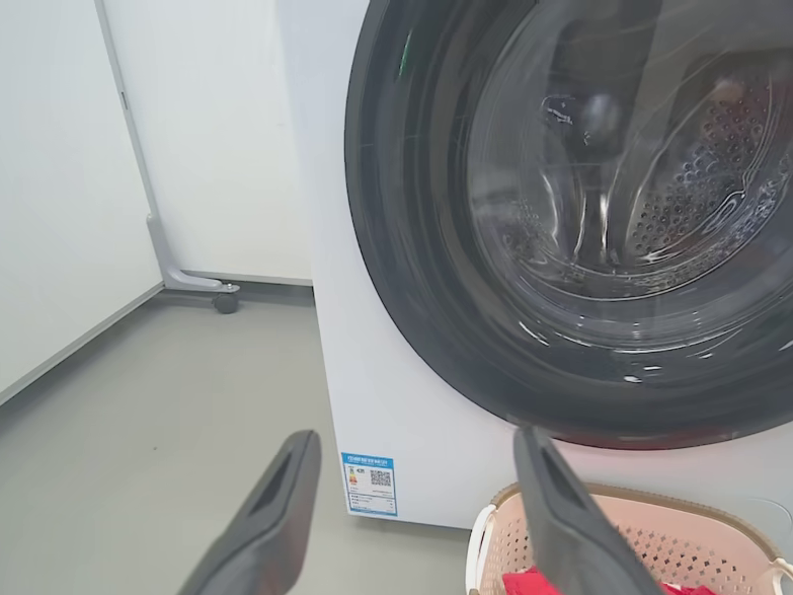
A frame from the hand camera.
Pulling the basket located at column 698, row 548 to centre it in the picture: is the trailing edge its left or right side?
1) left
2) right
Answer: 2
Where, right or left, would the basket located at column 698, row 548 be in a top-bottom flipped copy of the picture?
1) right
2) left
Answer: 1
